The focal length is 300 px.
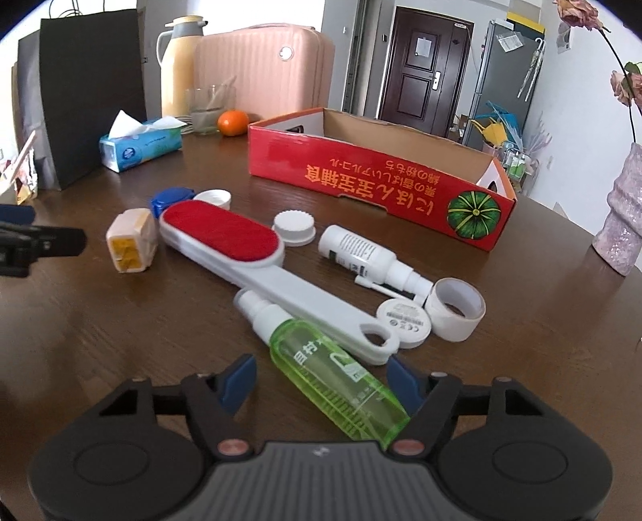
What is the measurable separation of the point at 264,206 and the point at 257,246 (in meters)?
0.12

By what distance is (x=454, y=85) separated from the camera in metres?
3.40

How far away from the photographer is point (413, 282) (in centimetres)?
22.8

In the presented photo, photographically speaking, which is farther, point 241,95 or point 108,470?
point 241,95

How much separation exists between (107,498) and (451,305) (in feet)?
0.78

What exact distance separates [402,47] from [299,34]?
4.61 metres

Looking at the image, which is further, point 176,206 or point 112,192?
point 112,192

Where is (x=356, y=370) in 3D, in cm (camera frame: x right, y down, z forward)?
(1.5, 3.7, 13.3)

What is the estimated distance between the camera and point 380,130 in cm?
48.3

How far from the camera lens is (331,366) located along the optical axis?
0.435 ft

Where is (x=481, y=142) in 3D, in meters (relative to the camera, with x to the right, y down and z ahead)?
(1.558, -1.447, 2.356)

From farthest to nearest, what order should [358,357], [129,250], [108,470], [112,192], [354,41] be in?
[354,41], [112,192], [129,250], [358,357], [108,470]

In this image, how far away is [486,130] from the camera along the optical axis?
209.1cm

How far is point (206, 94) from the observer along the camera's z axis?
508mm

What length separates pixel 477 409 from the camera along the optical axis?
0.08m

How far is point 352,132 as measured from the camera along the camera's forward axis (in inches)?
19.95

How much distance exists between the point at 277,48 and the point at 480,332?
1.963ft
